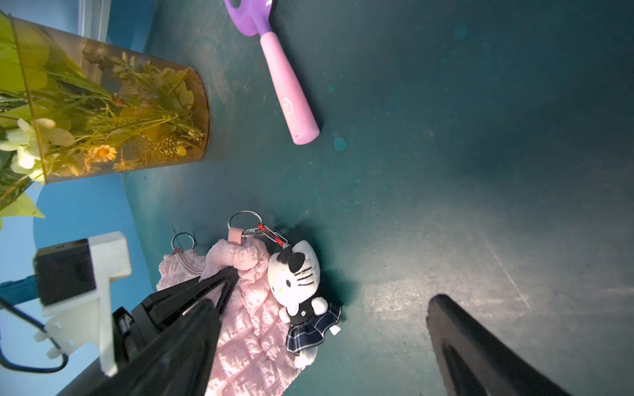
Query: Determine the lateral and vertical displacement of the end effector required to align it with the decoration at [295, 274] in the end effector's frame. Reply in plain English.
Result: It's 0.022 metres left and 0.073 metres down.
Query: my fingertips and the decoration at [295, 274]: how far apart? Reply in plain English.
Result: Distance is 0.117 metres.
